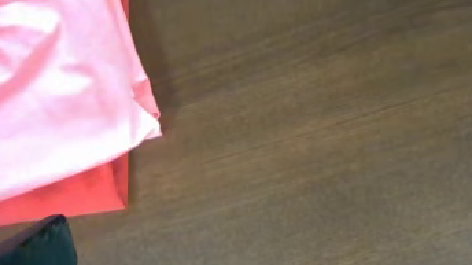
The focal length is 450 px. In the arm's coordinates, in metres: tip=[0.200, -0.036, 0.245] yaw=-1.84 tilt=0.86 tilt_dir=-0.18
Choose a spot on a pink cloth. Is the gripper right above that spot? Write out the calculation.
Pink cloth: pixel (22, 103)
Where the gripper would land: (324, 257)
Error right in the image ≈ -0.212 m
Error up in the image ≈ 0.098 m
Image right, in the arm's axes = (cos(yaw), sin(yaw)) = (cos(-1.84), sin(-1.84)) = (-0.266, -0.964)
Image up, in the arm's axes = (-sin(yaw), cos(yaw)) = (0.964, -0.266)
Move = error right × image right + error up × image up = -0.212 × (-0.266, -0.964) + 0.098 × (0.964, -0.266) = (0.151, 0.178) m
New position = tip + move = (0.200, -0.036) + (0.151, 0.178) = (0.351, 0.142) m
Length of the move = √(0.151² + 0.178²) = 0.233 m
Lined up (within 0.02 m)? 0.233 ≥ 0.02, so no
